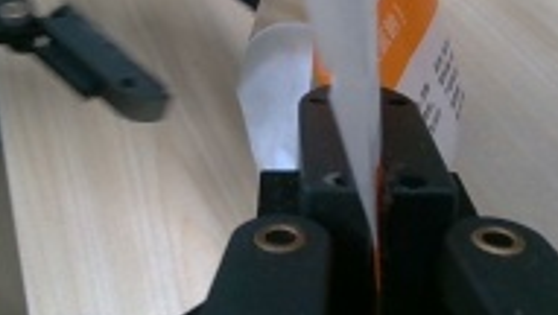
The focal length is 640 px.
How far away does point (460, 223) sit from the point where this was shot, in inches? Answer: ~2.9 inches
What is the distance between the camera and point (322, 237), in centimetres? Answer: ~7.2 centimetres
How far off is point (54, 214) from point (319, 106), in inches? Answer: ~7.7 inches
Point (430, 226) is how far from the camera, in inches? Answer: ~3.0 inches
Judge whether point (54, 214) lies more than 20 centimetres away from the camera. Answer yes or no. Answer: Yes
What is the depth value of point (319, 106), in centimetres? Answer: ~10.3 centimetres
